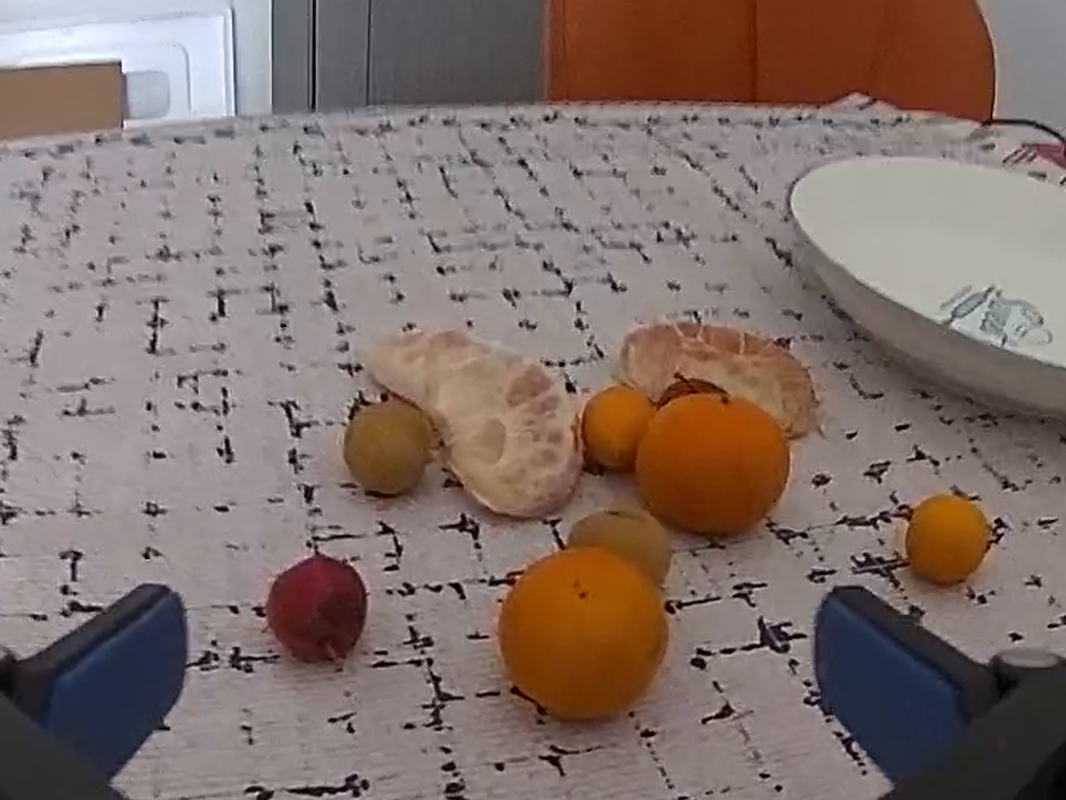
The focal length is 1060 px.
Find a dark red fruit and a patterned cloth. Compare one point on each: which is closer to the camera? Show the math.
Dark red fruit: pixel (316, 608), depth ≈ 23.5 cm
Patterned cloth: pixel (89, 324), depth ≈ 36.8 cm
Depths: 23.5 < 36.8
Answer: dark red fruit
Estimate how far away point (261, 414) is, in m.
0.32
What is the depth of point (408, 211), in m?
0.47
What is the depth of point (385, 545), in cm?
28.0
